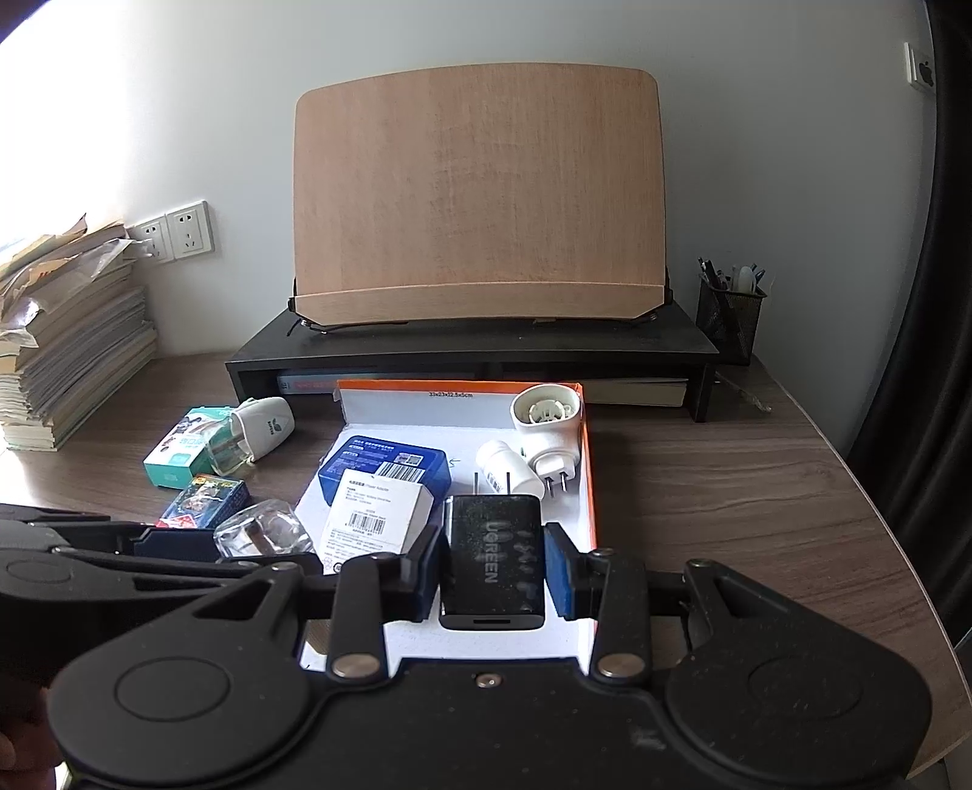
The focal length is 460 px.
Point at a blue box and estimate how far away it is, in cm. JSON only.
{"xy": [386, 459], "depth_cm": 34.0}
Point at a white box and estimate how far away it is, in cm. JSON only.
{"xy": [372, 514], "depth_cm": 27.6}
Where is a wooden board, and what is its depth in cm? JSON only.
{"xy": [501, 177], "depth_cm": 40.4}
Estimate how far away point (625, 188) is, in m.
0.396
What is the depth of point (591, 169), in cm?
39.3
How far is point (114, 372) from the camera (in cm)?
55.4
